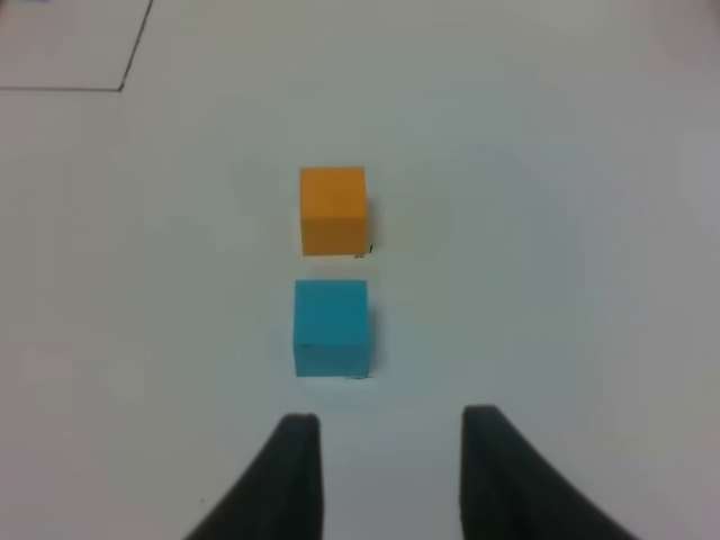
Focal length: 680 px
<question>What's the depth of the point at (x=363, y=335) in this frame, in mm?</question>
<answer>364 millimeters</answer>
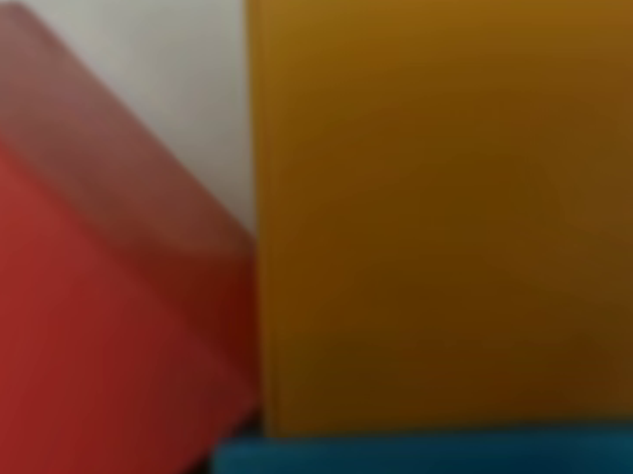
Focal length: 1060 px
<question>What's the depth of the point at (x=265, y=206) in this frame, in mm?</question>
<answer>82 millimeters</answer>
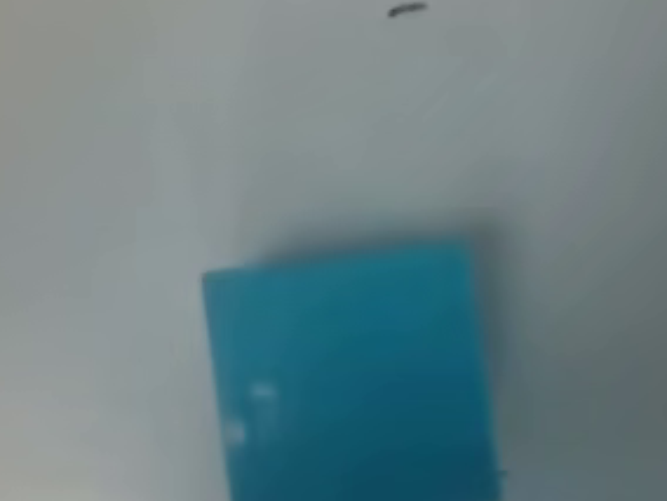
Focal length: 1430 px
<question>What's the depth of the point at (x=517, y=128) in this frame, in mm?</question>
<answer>257 millimeters</answer>
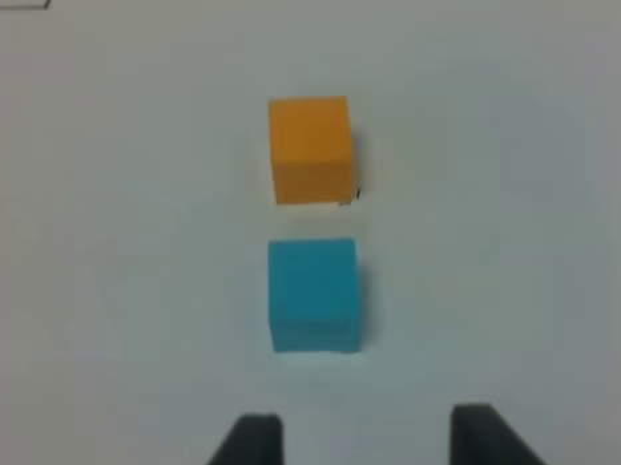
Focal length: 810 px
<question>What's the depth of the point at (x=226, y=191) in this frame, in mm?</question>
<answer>437 millimeters</answer>
